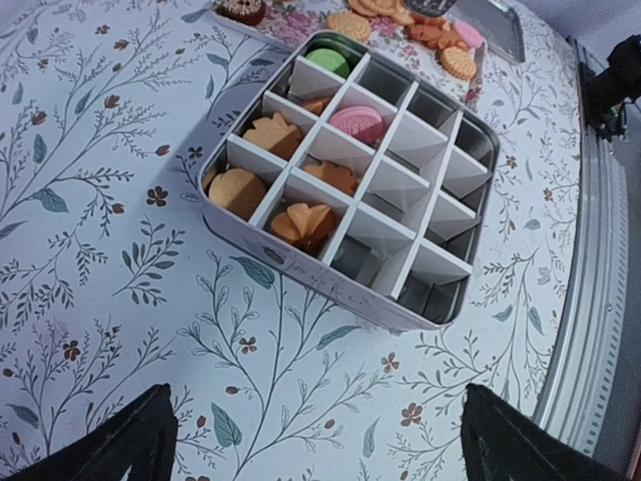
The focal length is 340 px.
Operator: Find which of the pink cookie located at (471, 35) and the mid-worktop box located at (424, 210) is closer to the robot's fingertips.
Robot: the mid-worktop box
